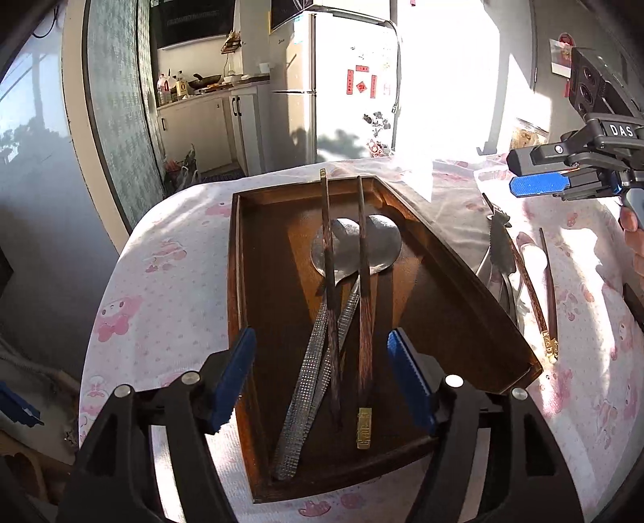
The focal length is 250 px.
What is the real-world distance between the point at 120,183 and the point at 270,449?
37.77 inches

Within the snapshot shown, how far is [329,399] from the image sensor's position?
0.121 meters

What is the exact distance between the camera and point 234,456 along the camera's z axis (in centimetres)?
10.2

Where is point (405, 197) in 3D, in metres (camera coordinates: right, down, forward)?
(0.113, -0.092, 0.305)

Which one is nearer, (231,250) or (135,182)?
(231,250)

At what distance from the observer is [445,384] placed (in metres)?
0.068

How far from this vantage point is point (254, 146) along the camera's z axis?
1.216 m

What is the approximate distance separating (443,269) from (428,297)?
0.118 feet

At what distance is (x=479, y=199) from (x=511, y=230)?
0.084 meters

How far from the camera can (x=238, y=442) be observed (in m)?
0.108

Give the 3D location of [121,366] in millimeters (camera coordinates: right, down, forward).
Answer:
(-155, 78, 134)

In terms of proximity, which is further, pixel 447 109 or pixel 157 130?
pixel 157 130

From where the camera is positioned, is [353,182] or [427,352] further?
[353,182]

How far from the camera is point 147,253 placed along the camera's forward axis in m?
0.235

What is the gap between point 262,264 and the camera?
0.662ft

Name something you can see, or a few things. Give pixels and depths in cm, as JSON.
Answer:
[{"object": "tray", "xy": [463, 281], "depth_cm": 17.1}]

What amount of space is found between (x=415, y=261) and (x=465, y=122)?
0.985 m

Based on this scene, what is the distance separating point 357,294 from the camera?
0.559 ft
